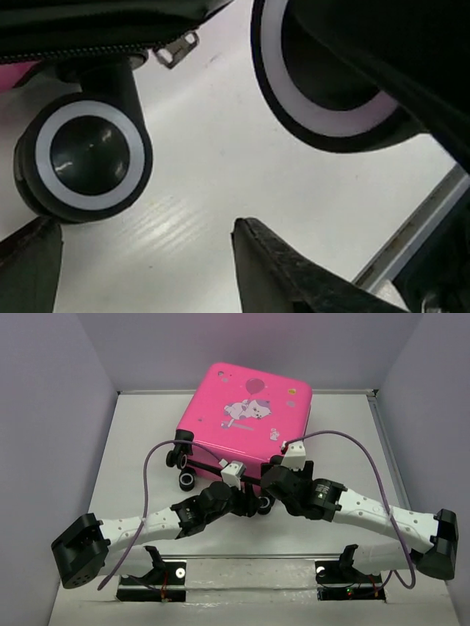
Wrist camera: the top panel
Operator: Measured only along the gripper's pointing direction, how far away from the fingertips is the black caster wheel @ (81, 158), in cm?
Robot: 6.5 cm
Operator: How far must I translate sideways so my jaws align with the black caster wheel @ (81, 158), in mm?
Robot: 25 mm to the left
